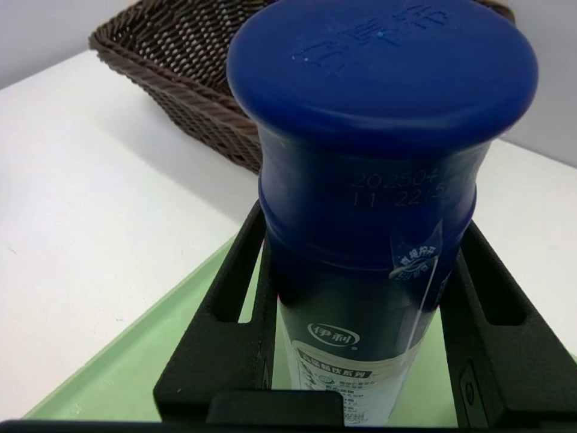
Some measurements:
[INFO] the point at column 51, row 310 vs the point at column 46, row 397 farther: point at column 51, row 310
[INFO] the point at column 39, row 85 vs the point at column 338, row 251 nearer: point at column 338, row 251
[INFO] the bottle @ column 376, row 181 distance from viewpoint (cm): 6.8
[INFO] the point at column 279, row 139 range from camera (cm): 7.2
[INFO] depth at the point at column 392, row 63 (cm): 7.0
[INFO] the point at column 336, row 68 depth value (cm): 7.0
